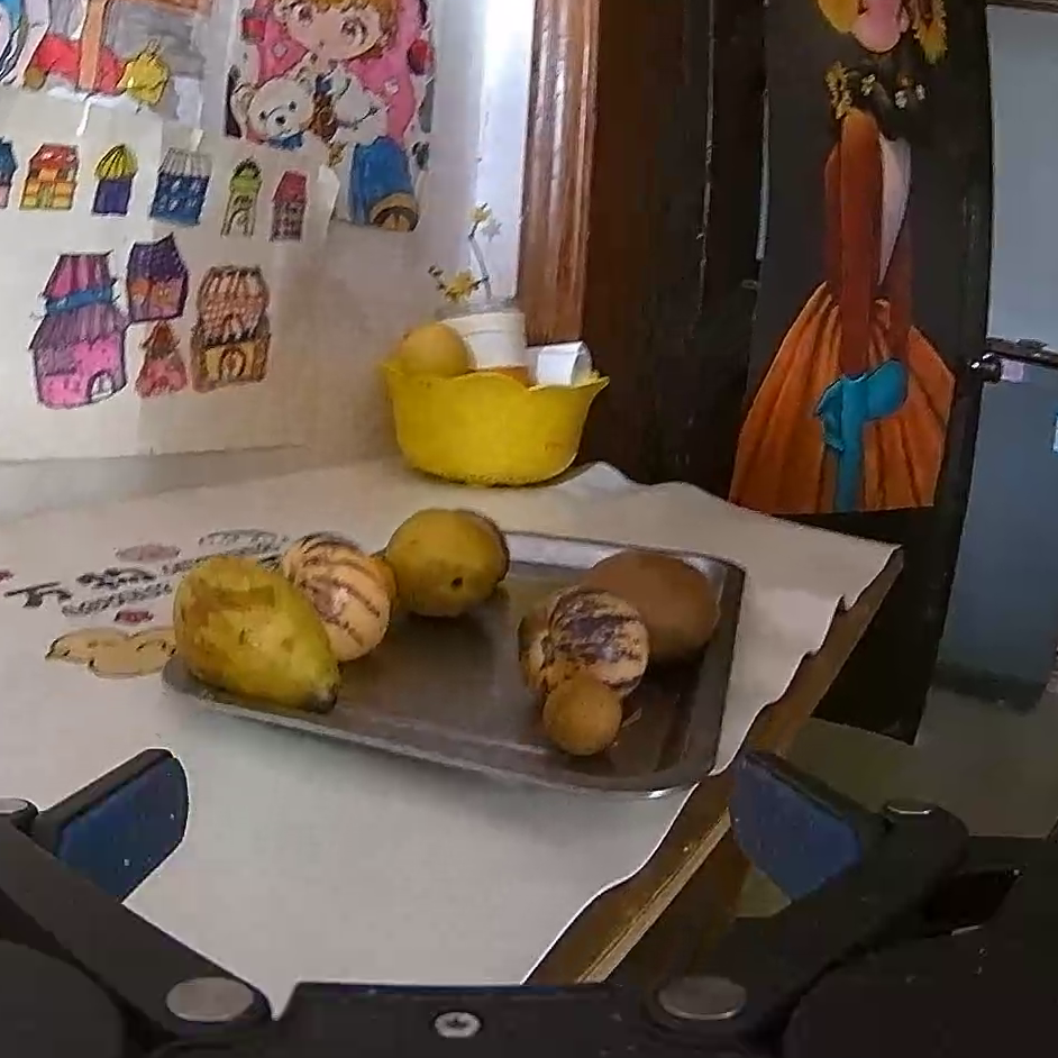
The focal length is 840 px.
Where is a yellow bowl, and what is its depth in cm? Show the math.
Position in the image: (482, 427)
Endpoints: (395, 419), (580, 434)
Span in the image = √((580 − 395)² + (434 − 419)²) = 186 px
Actual span ≈ 16.4 cm
Depth = focal length × actual span ÷ span in the image = 840 × 16.4 ÷ 186 = 74.1 cm
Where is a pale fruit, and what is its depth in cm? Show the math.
Position in the image: (432, 350)
Endpoints: (397, 349), (467, 349)
Span in the image = 467 − 397 = 70 px
Actual span ≈ 5.9 cm
Depth = focal length × actual span ÷ span in the image = 840 × 5.9 ÷ 70 = 70.8 cm
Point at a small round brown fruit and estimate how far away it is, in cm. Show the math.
Position in the image: (582, 716)
Endpoints: (554, 688), (610, 744)
Span in the image = √((610 − 554)² + (744 − 688)²) = 79 px
Actual span ≈ 2.7 cm
Depth = focal length × actual span ÷ span in the image = 840 × 2.7 ÷ 79 = 28.7 cm
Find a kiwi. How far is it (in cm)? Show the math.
Position in the image: (675, 599)
Endpoints: (618, 554), (703, 646)
Span in the image = √((703 − 618)² + (646 − 554)²) = 125 px
Actual span ≈ 5.4 cm
Depth = focal length × actual span ÷ span in the image = 840 × 5.4 ÷ 125 = 36.3 cm
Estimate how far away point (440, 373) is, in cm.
69.0
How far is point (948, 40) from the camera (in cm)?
112.1
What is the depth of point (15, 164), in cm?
45.9
